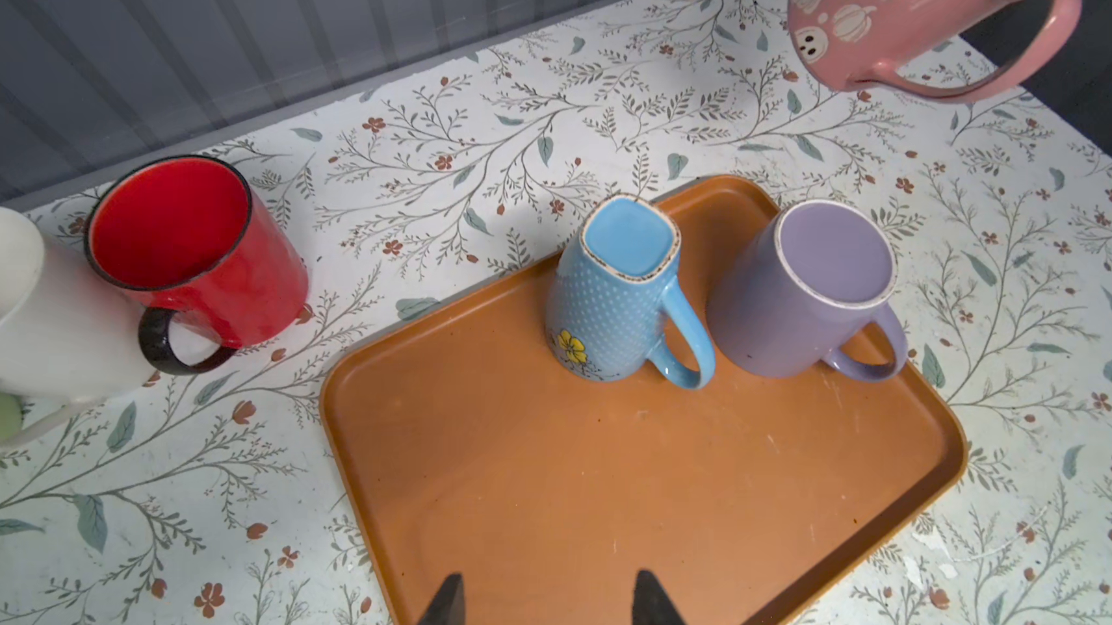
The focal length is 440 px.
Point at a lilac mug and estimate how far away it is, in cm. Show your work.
Position in the image: (804, 289)
Edges: (805, 369), (812, 200)
Apparent size = sqrt((812 - 805)**2 + (369 - 200)**2) = 169 px
Real size ~ 10.3 cm
Depth = focal length * real size / apparent size = 440 * 10.3 / 169 = 26.8 cm
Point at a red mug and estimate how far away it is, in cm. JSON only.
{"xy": [185, 240], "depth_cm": 29.3}
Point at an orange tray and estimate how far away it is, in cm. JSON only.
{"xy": [541, 481], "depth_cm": 28.5}
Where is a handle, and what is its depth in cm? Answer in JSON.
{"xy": [674, 370], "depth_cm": 29.4}
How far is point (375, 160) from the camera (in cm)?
38.0
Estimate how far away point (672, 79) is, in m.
0.433
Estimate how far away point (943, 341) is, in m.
0.341
